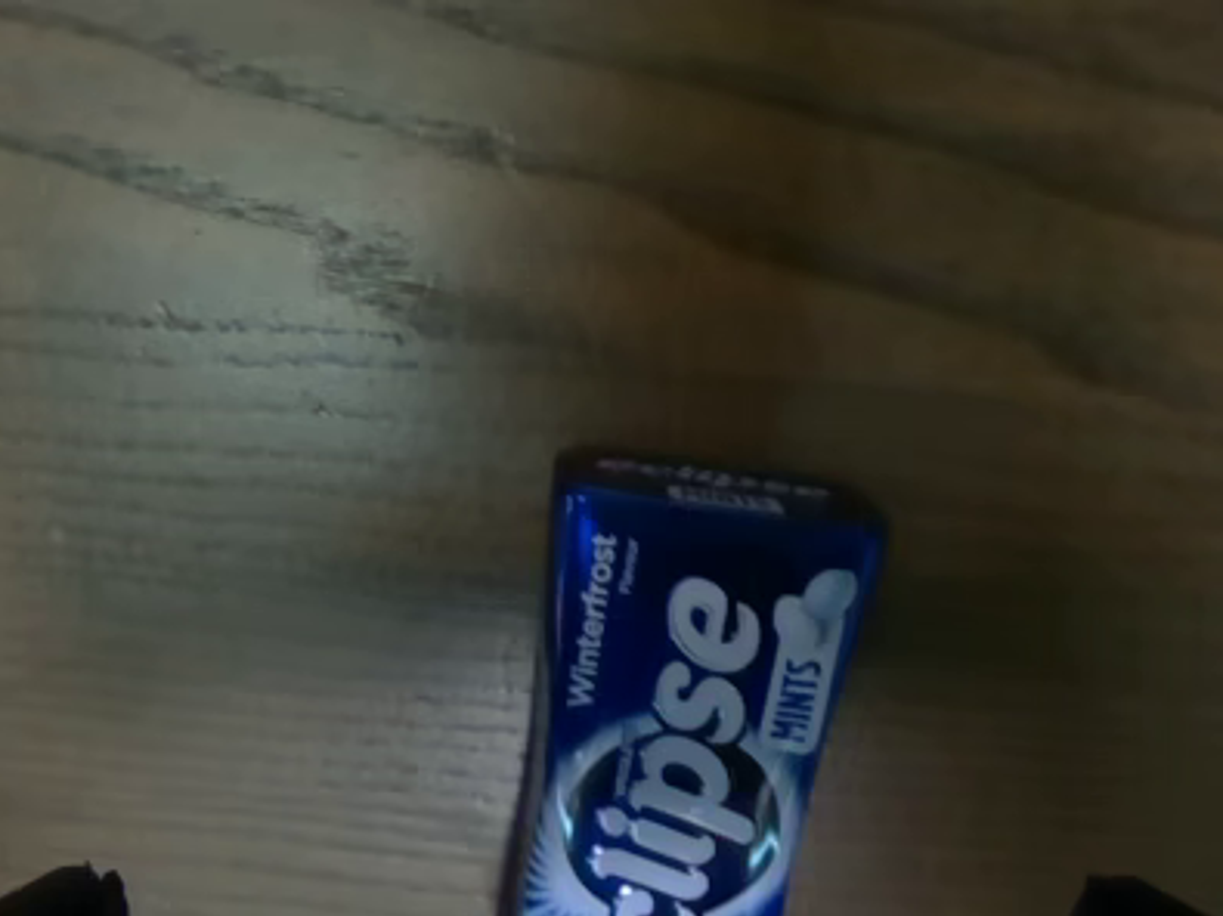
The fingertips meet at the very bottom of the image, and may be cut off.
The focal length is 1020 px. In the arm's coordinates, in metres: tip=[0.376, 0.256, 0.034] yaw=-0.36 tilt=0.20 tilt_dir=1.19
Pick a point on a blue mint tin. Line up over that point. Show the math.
Blue mint tin: at (685, 753)
Where the gripper would land: (615, 777)
Error right in the image ≈ 0.007 m
Error up in the image ≈ 0.004 m
Image right, in the arm's axes = (cos(yaw), sin(yaw)) = (cos(-0.36), sin(-0.36)) = (0.936, -0.352)
Image up, in the arm's axes = (-sin(yaw), cos(yaw)) = (0.352, 0.936)
Move = error right × image right + error up × image up = 0.007 × (0.936, -0.352) + 0.004 × (0.352, 0.936) = (0.008, 0.001) m
Target = tip + move = (0.376, 0.256) + (0.008, 0.001) = (0.384, 0.257) m
Length of the move = √(0.008² + 0.001²) = 0.008 m
Already lined up (within 0.02 m)? 0.008 < 0.02, so yes
